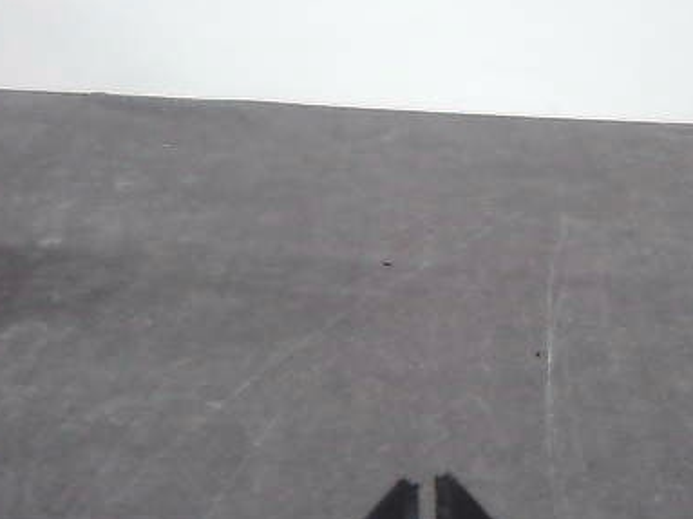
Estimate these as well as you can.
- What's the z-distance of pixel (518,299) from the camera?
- The camera is 42.7 centimeters from pixel (518,299).
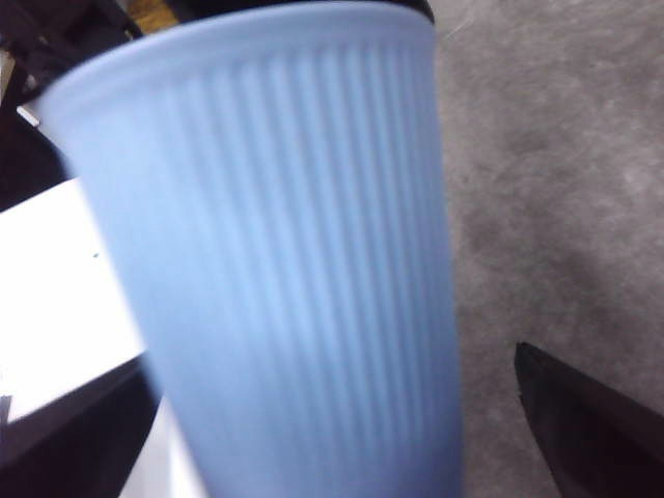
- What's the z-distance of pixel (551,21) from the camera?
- The camera is 35.4 centimeters from pixel (551,21).
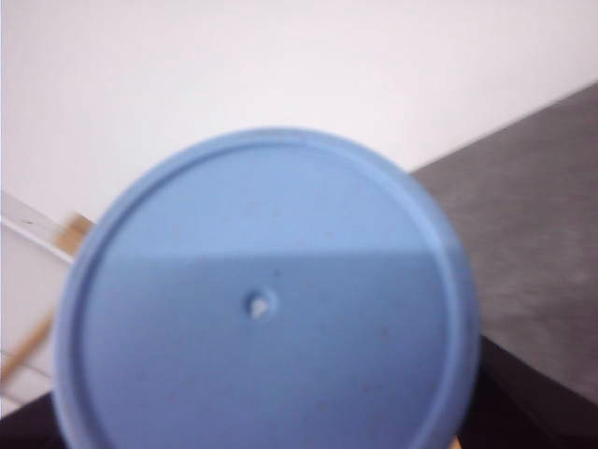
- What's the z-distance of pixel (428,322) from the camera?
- The camera is 5.8 centimeters from pixel (428,322).
